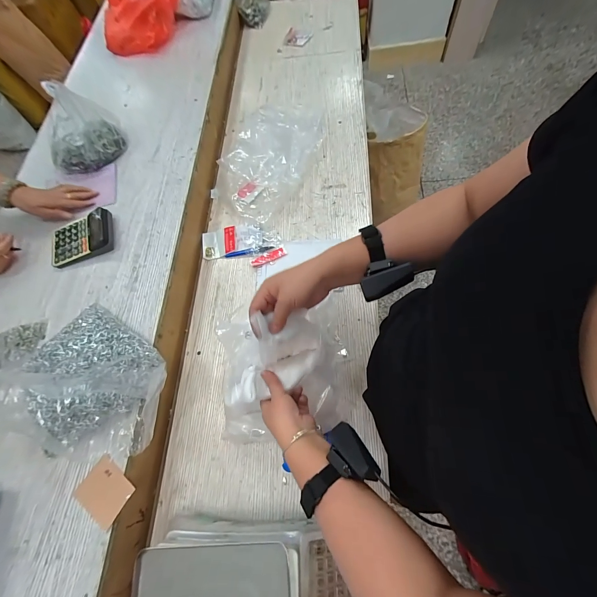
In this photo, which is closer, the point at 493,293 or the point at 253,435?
the point at 493,293

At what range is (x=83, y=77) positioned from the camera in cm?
89.0

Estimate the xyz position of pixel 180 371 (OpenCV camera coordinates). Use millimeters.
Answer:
(-263, 162, 654)

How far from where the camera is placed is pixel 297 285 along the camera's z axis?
1.345ft

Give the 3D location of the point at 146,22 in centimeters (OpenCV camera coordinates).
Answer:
(-48.1, -86.9, 92.4)

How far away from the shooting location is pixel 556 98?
180.6cm

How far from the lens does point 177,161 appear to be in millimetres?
757

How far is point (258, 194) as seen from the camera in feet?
2.53

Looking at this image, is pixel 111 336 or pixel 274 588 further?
pixel 111 336

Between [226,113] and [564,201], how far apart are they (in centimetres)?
96.9

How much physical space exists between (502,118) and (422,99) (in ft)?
1.63

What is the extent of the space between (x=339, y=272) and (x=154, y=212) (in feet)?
1.74

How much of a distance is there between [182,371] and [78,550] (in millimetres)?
313

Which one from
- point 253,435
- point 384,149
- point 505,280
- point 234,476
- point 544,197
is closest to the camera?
point 544,197

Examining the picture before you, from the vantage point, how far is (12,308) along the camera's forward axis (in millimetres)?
646

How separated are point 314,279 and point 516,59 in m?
2.57

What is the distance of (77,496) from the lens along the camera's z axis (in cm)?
48.1

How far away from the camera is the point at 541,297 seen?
0.25 meters

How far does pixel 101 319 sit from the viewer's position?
56.2 cm

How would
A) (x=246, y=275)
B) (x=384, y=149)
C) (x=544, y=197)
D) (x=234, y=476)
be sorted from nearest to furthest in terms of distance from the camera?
1. (x=544, y=197)
2. (x=234, y=476)
3. (x=246, y=275)
4. (x=384, y=149)

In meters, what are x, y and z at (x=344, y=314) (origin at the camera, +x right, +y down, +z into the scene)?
(0.103, 0.035, 0.653)

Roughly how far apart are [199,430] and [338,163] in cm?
73.1

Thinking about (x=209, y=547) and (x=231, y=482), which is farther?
(x=231, y=482)
